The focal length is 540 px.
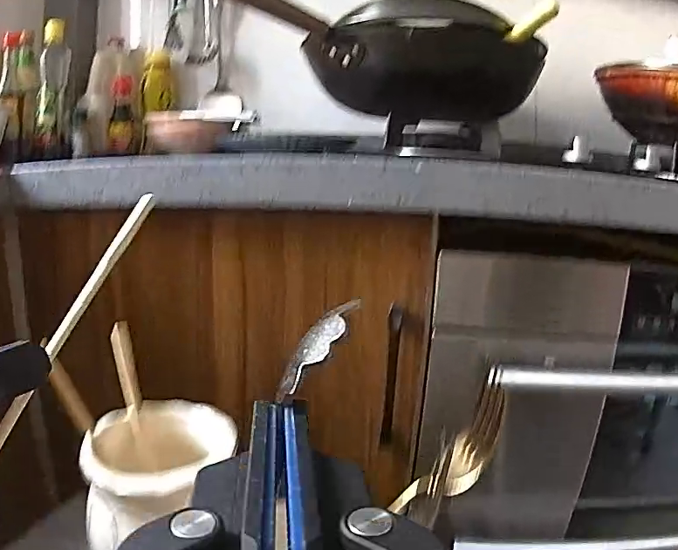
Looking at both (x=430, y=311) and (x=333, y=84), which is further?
(x=333, y=84)

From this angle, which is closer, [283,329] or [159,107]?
[283,329]

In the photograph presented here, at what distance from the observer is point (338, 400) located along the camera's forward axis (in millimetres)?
545

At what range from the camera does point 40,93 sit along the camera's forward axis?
76.7 centimetres

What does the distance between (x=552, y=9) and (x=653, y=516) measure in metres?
0.61

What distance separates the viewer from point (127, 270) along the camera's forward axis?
21.28 inches

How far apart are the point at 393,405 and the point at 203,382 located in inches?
8.06

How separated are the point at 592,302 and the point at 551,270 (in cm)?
5.7

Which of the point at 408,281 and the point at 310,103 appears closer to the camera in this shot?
the point at 408,281

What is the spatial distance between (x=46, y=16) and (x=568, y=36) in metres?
1.10

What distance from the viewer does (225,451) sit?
0.849ft

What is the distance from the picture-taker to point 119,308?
552mm

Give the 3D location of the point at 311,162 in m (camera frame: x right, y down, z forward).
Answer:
(-0.023, -0.099, 0.467)

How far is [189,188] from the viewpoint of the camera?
0.48 metres

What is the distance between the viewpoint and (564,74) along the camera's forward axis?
0.96m

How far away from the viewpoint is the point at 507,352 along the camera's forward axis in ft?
1.69

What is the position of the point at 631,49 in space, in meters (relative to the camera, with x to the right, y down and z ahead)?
(0.620, -0.465, 0.928)

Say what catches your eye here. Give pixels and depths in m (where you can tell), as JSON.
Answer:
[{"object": "cream ceramic utensil jar", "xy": [155, 446], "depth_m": 0.284}, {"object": "ornate silver metal spoon", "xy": [317, 349]}]
